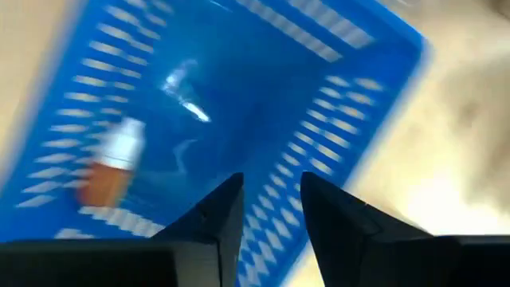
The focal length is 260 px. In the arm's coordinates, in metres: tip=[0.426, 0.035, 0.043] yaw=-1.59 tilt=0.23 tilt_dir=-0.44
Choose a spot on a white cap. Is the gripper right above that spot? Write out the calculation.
White cap: pixel (111, 163)
Where the gripper would land: (263, 160)
Offset right in the picture ≈ -0.085 m
Offset up in the picture ≈ 0.000 m
Picture right, in the arm's axes = (cos(yaw), sin(yaw)) = (cos(-1.59), sin(-1.59)) = (-0.019, -1.000)
Picture up, in the arm's axes = (-sin(yaw), cos(yaw)) = (1.000, -0.019)
Move = offset right × picture right + offset up × picture up = -0.085 × (-0.019, -1.000) + 0.000 × (1.000, -0.019) = (0.002, 0.085) m
Goal = tip + move = (0.426, 0.035) + (0.002, 0.085) = (0.428, 0.120) m
Length of the move = √(0.002² + 0.085²) = 0.085 m
Lined up (within 0.02 m)? 0.085 ≥ 0.02, so no
